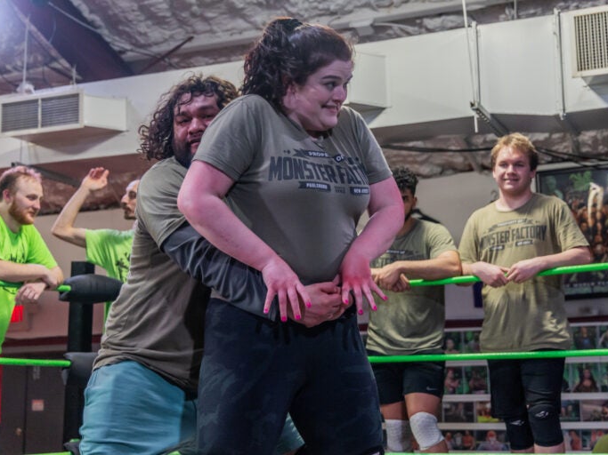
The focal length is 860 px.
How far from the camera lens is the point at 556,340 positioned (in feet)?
11.2

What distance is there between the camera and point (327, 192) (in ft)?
5.50

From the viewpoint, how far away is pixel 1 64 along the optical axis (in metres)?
6.92

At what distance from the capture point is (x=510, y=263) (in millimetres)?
3597

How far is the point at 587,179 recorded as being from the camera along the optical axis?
5.84 m

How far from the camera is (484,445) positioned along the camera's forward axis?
578 cm

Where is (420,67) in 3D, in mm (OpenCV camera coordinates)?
(718, -984, 5312)

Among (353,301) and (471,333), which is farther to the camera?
(471,333)

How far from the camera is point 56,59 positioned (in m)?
6.73

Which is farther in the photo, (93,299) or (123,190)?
(123,190)

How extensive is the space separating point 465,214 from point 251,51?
15.0 ft

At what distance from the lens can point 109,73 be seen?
6572 mm

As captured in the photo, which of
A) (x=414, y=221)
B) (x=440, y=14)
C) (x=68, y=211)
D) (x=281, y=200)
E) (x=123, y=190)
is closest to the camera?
(x=281, y=200)

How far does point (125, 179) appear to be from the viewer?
691 centimetres

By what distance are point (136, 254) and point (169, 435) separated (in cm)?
41

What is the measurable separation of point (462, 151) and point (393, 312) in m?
2.53

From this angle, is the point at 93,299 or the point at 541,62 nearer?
the point at 93,299

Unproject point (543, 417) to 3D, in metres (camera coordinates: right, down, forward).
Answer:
(0.93, 0.74, 3.35)

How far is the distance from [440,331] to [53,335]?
170 inches

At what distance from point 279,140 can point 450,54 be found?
3781 mm

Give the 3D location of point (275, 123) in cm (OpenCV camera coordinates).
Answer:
(-6, -21, 172)

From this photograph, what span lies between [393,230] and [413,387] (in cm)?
199

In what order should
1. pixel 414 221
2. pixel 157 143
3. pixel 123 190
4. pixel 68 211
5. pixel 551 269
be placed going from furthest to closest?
pixel 123 190 → pixel 68 211 → pixel 414 221 → pixel 551 269 → pixel 157 143
